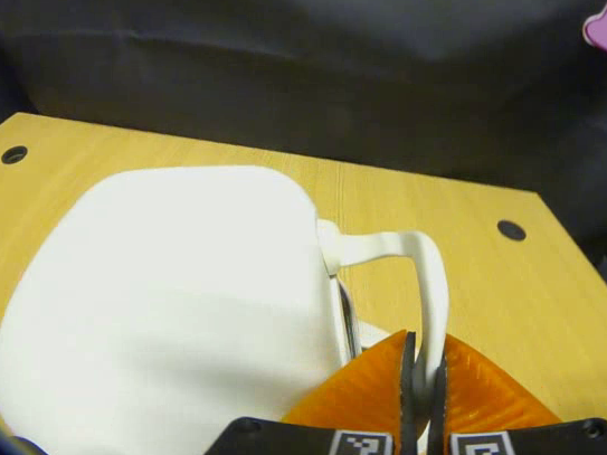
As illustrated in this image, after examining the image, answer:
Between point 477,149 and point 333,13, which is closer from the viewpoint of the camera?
point 333,13

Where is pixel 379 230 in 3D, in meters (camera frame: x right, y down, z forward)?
(0.101, 0.005, 0.468)

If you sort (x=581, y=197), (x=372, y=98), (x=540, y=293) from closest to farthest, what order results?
(x=540, y=293), (x=372, y=98), (x=581, y=197)

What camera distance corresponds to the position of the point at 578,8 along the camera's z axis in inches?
11.70

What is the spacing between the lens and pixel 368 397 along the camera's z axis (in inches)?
3.73

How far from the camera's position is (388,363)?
11.4 centimetres

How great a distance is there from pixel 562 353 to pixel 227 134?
1.926 ft

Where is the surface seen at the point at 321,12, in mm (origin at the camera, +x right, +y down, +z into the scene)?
(-1, -309, 385)

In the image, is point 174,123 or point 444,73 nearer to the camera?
point 444,73

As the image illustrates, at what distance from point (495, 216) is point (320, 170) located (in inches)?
11.77

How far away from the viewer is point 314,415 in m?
0.089

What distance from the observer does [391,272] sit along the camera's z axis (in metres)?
0.418

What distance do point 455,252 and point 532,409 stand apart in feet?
1.327

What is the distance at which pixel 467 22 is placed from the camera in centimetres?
36.0

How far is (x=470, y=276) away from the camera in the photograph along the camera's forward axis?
1.365 feet

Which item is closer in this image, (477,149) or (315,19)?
(315,19)

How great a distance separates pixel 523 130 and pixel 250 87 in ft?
1.437

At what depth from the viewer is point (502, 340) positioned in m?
0.343

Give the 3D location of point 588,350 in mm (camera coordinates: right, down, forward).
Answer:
(339, 200, 322)

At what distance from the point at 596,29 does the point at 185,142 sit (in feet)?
2.236

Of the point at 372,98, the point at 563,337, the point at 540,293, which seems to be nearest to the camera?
the point at 563,337

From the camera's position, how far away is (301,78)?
0.457 meters

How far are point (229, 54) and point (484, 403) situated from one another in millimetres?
510
